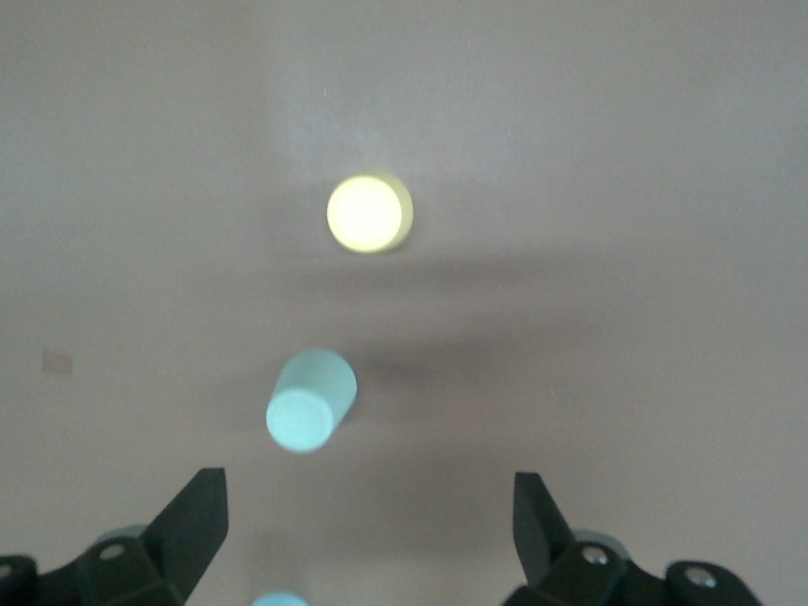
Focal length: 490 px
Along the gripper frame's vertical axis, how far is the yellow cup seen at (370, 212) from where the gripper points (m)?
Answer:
Up: 0.105 meters.
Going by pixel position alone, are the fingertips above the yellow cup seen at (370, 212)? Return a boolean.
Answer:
False.
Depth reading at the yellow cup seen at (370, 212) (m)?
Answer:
0.366 meters.
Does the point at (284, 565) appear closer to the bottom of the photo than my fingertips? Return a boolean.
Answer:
True.
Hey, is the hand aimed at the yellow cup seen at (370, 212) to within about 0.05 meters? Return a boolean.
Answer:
False
